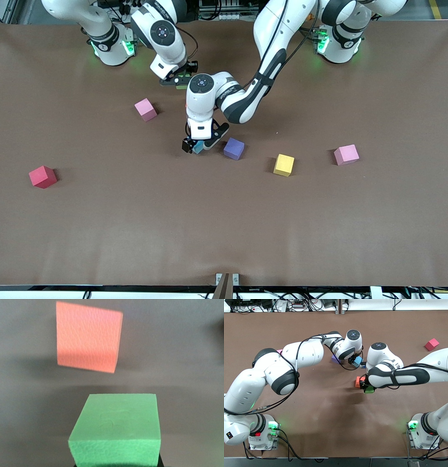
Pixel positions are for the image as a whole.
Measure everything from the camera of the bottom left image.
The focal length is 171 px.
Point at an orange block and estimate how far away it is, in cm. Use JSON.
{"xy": [88, 342], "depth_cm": 16.2}
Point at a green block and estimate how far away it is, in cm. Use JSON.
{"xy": [116, 440], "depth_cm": 10.8}
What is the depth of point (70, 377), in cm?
24.4
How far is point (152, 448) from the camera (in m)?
0.111
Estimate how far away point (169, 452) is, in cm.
30.1
